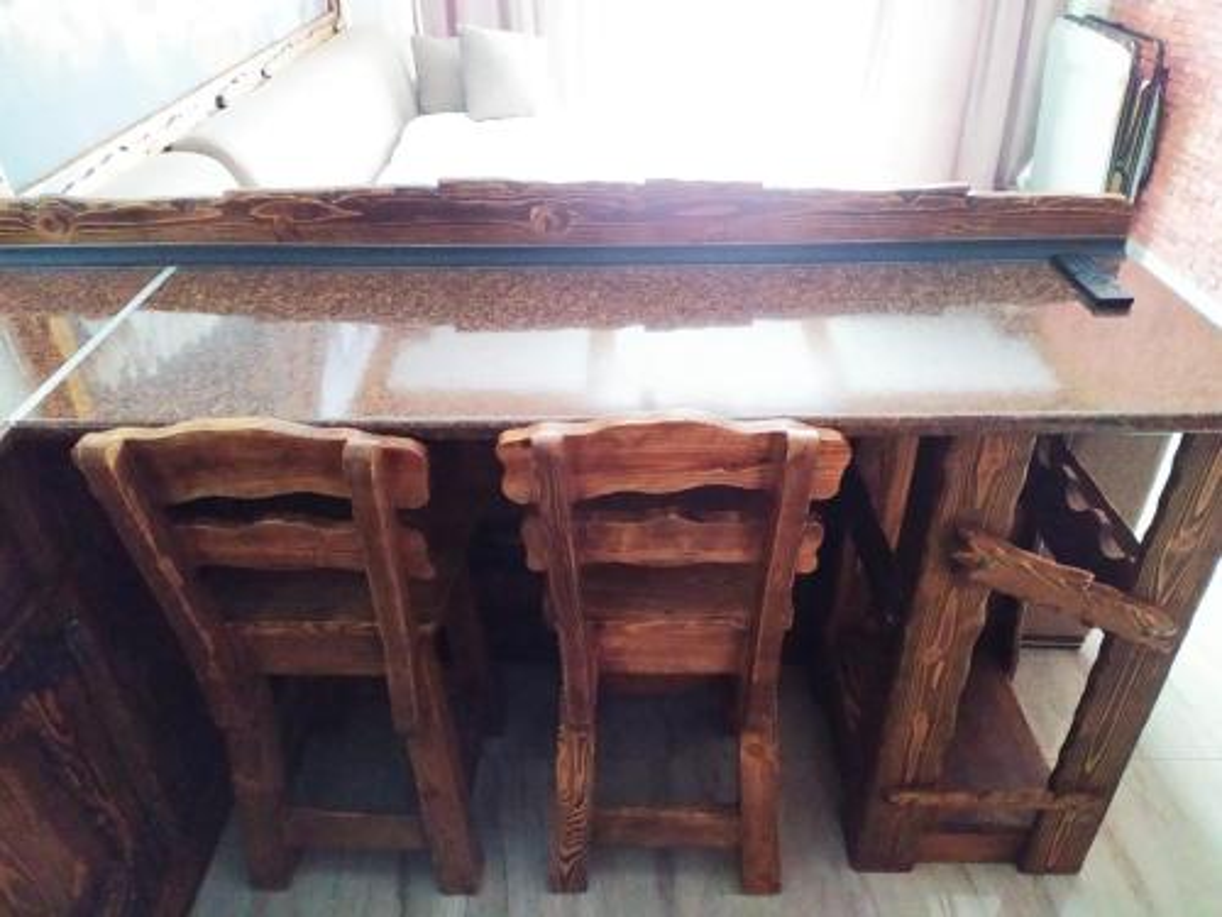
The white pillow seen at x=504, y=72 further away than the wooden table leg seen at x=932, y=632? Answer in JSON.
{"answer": true}

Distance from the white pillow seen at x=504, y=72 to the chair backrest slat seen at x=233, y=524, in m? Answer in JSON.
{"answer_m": 3.36}

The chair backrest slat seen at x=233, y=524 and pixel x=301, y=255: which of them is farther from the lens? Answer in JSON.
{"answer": "pixel x=301, y=255"}

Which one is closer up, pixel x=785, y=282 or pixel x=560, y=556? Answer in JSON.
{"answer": "pixel x=560, y=556"}

